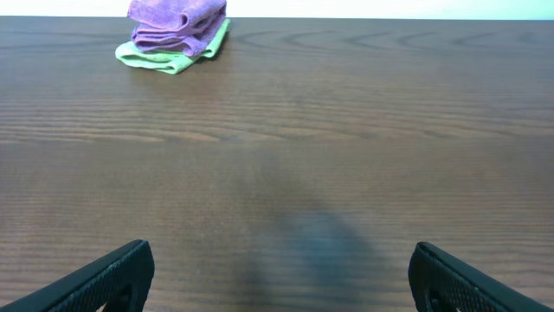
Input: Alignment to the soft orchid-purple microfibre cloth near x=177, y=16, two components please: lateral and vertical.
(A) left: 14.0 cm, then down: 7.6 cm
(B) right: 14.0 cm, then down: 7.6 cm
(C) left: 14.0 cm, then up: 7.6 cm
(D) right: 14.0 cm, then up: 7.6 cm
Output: (C) left: 14.0 cm, then up: 7.6 cm
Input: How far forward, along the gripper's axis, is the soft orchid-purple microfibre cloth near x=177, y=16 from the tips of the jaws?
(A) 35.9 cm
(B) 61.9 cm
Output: (A) 35.9 cm
